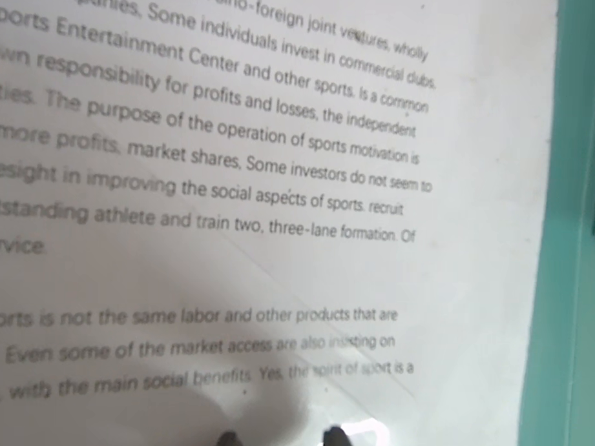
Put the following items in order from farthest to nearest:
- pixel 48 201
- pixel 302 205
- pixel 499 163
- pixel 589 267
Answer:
pixel 589 267 > pixel 499 163 > pixel 302 205 > pixel 48 201

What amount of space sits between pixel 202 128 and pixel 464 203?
0.07 metres

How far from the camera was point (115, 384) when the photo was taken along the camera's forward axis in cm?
8.7

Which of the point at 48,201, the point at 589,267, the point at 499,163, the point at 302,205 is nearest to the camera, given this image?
the point at 48,201

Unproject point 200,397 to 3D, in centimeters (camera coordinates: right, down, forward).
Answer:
(-2.1, 3.5, 9.5)

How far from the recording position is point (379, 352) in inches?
4.47

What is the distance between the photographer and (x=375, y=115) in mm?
108

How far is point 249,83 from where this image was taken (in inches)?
3.70

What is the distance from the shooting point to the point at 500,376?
13.2 centimetres

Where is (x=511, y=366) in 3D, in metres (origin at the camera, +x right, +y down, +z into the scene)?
(0.063, 0.040, 0.134)

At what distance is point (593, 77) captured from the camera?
14.2 centimetres

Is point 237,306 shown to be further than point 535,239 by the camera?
No

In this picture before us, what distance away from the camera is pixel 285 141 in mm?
99

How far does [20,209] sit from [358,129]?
0.07 meters

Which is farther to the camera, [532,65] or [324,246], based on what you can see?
[532,65]

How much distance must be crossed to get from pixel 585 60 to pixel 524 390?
0.10 m

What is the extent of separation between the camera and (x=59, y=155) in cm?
8.0

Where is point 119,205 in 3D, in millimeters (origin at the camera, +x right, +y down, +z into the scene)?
(-35, -3, 85)

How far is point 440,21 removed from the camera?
11.4 centimetres

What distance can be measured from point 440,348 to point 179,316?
71mm

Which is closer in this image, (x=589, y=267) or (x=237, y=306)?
(x=237, y=306)

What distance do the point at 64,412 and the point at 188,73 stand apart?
2.64 inches

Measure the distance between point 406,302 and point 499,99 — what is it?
61 mm
